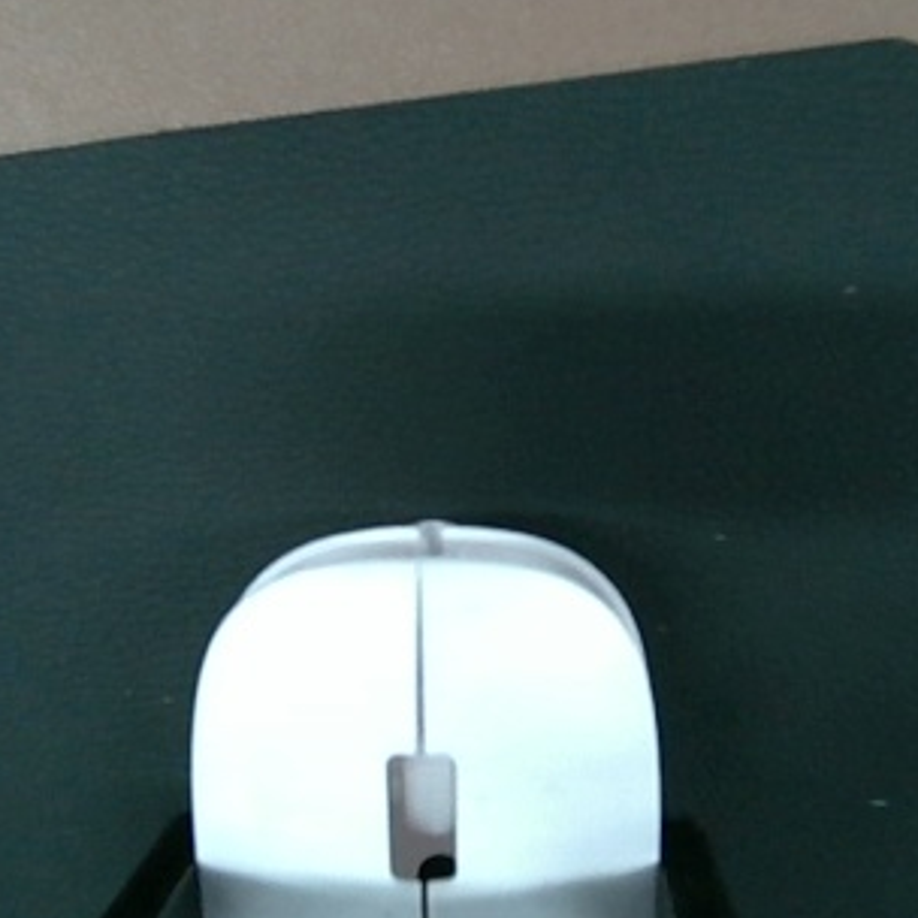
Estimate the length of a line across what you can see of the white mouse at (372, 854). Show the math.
Actual size ~ 5.4 cm
Endpoints: (197, 854), (656, 854)
Size in the image = 656 - 197 = 459 px
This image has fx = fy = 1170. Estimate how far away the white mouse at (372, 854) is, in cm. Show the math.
Depth = focal length * actual size / size in the image = 1170 * 5.4 / 459 = 13.8 cm
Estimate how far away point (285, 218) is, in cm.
16.1
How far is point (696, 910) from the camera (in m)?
0.134
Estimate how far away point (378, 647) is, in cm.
13.4
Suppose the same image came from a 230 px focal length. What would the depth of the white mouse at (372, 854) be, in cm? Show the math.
Depth = focal length * actual size / size in the image = 230 * 5.4 / 459 = 2.7 cm
